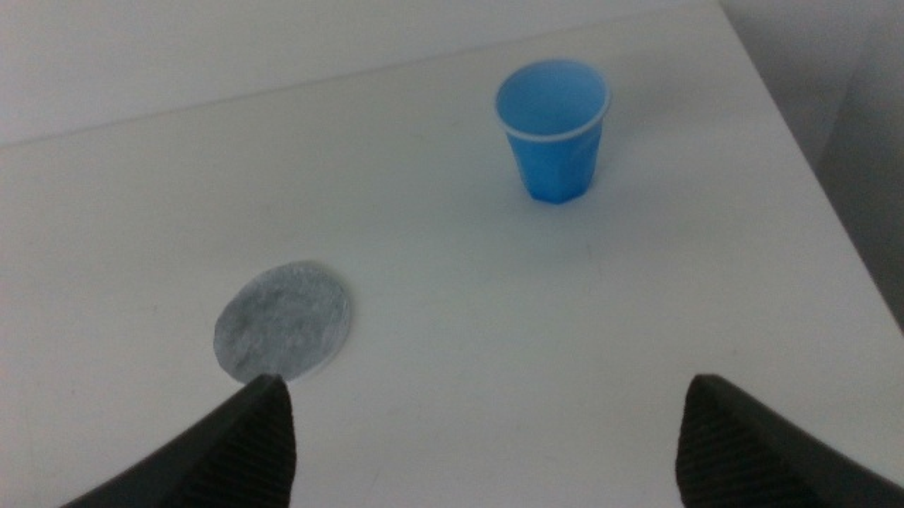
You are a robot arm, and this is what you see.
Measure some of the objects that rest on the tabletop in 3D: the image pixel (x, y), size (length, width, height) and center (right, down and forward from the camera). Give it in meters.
- blue cup: [551, 113]; [0.067, 0.065, 0.076]; [0.067, -0.072, 0.417] m

